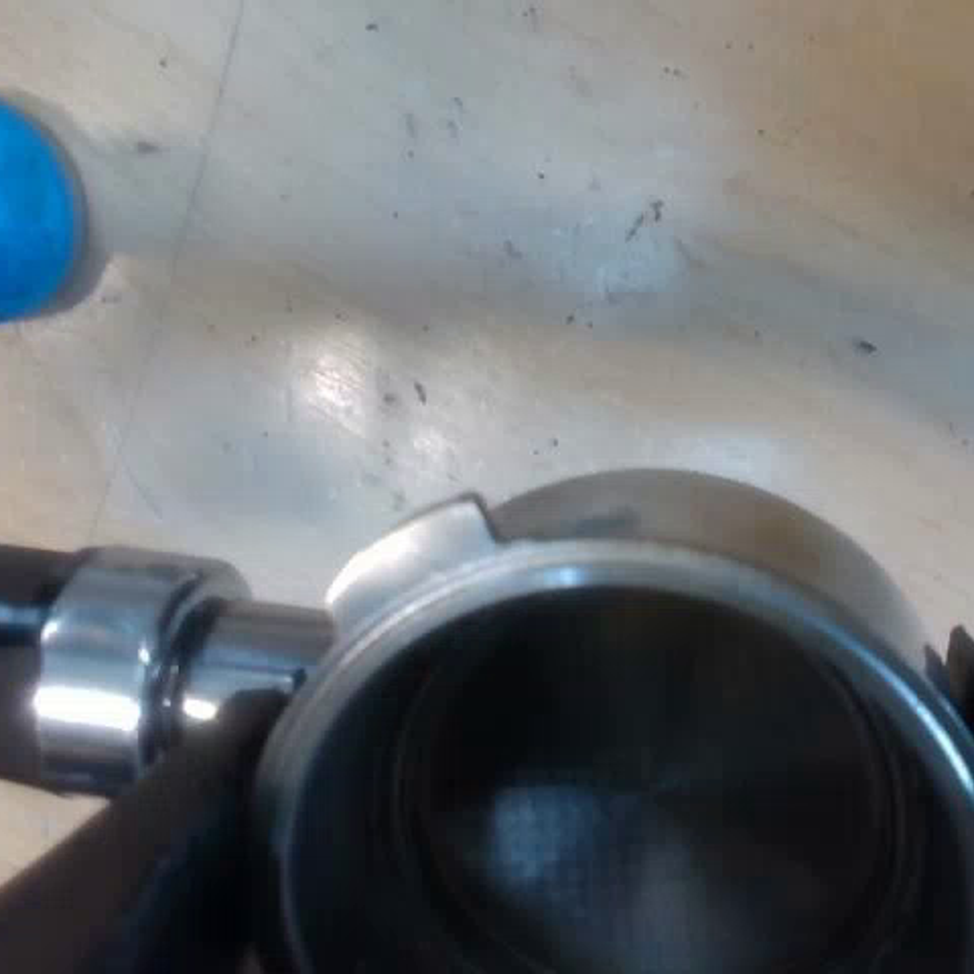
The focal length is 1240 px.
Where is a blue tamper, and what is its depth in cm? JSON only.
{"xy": [5, 203], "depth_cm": 25.5}
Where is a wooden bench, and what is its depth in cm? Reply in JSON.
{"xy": [753, 244], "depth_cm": 25.9}
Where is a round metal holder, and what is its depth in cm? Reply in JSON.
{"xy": [634, 538], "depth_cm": 9.6}
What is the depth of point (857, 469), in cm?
26.8
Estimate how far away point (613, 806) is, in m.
0.126
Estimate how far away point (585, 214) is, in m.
0.261
